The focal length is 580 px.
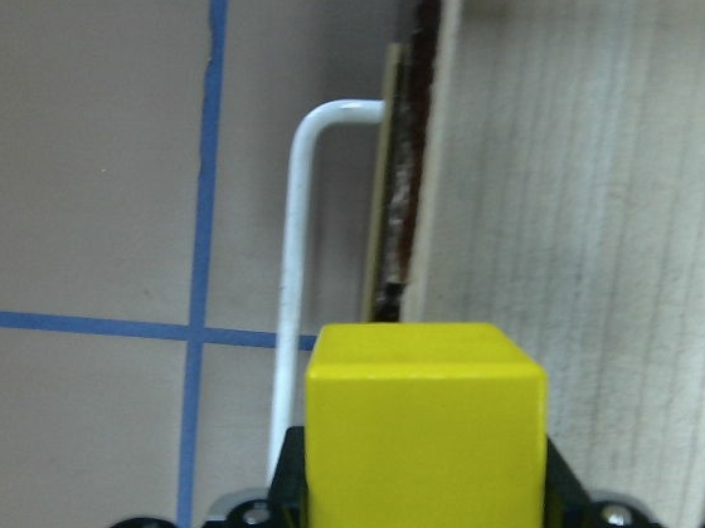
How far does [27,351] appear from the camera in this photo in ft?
1.170

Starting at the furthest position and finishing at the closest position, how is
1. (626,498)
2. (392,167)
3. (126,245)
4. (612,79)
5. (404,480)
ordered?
(126,245) → (626,498) → (612,79) → (392,167) → (404,480)

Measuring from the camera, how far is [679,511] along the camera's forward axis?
280mm

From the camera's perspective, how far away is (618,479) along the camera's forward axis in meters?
0.277

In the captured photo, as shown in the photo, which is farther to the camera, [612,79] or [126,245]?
[126,245]

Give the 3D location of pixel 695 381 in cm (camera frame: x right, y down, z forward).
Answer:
(16.2, 5.6, 27.2)

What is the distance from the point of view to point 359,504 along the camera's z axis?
0.126 metres

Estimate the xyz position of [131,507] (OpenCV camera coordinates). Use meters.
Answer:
(-0.143, 0.158, 0.377)

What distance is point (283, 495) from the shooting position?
121mm

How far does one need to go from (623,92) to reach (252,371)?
0.853 feet

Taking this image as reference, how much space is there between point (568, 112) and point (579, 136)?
0.012 m

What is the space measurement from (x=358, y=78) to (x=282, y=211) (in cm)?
9.2

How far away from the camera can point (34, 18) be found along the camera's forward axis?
33.3cm

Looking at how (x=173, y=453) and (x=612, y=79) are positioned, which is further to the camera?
(x=173, y=453)

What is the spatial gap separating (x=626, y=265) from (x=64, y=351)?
320 millimetres

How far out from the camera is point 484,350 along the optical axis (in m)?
0.138

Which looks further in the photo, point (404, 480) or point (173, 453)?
point (173, 453)

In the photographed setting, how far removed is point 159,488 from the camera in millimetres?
376

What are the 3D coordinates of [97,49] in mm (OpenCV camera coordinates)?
(-147, -123, 337)

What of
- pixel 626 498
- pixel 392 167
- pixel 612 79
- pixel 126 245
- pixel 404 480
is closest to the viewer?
pixel 404 480

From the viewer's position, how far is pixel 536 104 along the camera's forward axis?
0.253 m

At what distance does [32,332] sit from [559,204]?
12.22 inches

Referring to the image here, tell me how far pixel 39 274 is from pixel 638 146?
1.096ft
